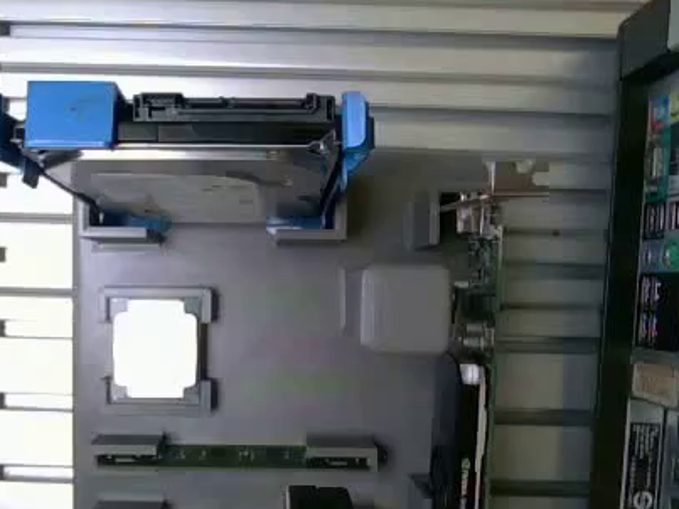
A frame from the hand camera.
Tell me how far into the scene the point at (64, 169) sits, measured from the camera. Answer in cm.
about 21.2 cm
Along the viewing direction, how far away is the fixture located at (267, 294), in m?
about 0.345 m
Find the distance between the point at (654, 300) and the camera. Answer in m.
about 0.335 m
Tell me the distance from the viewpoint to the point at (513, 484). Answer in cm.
about 36.0 cm
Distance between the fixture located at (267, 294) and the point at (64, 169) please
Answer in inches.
about 5.9 in
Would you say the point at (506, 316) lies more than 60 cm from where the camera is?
no
